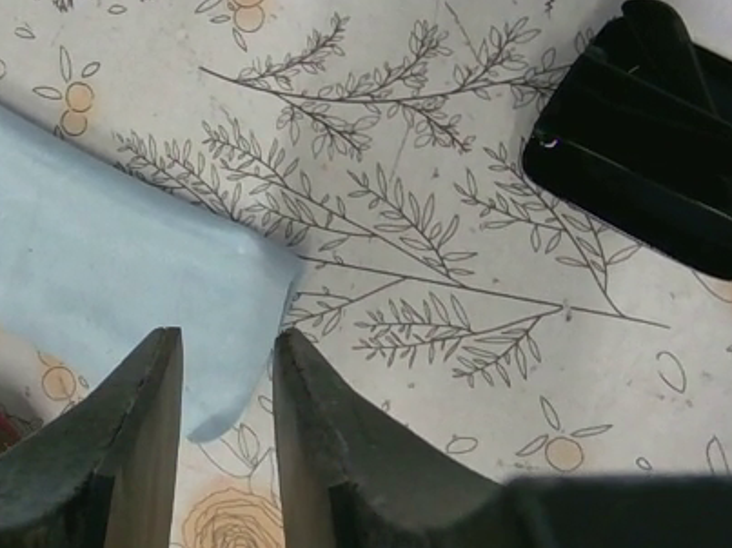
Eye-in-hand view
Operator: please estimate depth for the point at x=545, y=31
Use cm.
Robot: Around 20.1 centimetres.
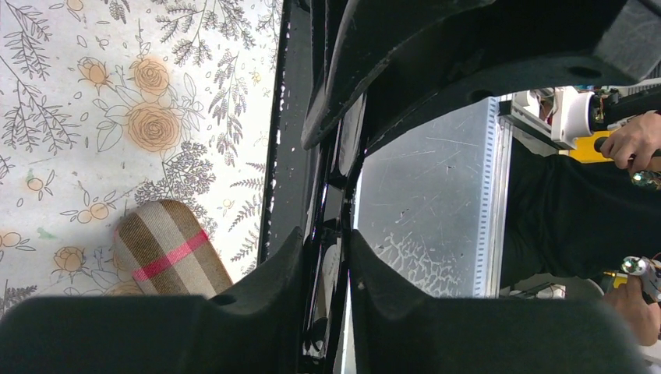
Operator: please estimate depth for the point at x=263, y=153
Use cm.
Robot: Around 34.4 centimetres.
